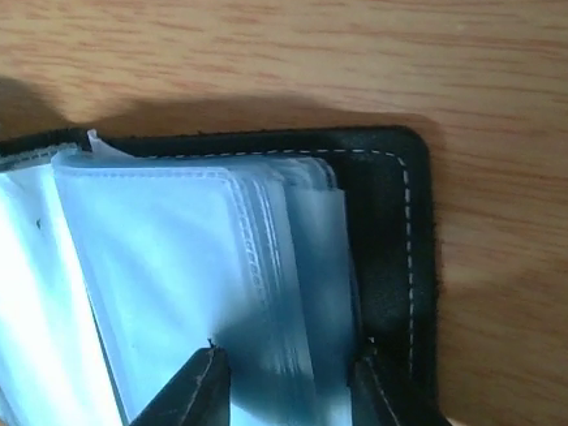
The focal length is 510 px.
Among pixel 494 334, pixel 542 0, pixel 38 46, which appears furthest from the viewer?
pixel 38 46

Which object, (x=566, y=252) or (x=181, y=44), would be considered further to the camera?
(x=181, y=44)

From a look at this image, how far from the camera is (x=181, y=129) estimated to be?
0.333ft

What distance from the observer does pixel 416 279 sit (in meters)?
0.08

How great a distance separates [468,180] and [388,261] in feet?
0.06

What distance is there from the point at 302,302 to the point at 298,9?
4.7 centimetres

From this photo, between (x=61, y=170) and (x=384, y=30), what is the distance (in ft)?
0.21

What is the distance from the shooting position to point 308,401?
0.09m

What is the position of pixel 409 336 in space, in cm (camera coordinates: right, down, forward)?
(2.1, 2.1, 8.7)

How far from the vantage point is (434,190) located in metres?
0.08

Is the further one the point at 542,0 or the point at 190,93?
the point at 190,93

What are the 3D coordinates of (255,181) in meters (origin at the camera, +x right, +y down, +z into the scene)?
(-0.004, -0.005, 0.079)

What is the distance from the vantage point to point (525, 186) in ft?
0.24

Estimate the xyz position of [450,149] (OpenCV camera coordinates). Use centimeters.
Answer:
(2.5, -1.0, 7.6)

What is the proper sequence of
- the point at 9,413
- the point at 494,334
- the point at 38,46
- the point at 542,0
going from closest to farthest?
the point at 542,0, the point at 494,334, the point at 38,46, the point at 9,413

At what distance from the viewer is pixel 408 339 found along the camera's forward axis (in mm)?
88

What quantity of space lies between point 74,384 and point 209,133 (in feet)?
0.26

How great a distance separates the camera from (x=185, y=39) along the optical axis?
0.09 meters

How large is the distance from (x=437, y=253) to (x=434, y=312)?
10 mm

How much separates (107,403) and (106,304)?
0.04 metres

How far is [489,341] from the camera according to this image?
8.4 cm

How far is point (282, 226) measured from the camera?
81 mm
